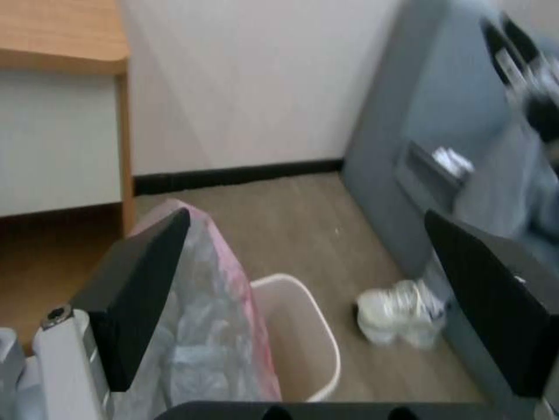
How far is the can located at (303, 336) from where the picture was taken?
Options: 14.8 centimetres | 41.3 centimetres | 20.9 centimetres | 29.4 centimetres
41.3 centimetres
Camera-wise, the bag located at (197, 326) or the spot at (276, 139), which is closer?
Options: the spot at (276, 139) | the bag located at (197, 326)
the bag located at (197, 326)
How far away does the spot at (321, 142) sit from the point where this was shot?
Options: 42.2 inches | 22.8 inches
42.2 inches
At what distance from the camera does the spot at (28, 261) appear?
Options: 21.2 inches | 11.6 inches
21.2 inches
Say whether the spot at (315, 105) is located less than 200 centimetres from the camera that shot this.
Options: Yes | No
Yes
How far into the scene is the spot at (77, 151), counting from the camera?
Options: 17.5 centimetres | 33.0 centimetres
33.0 centimetres
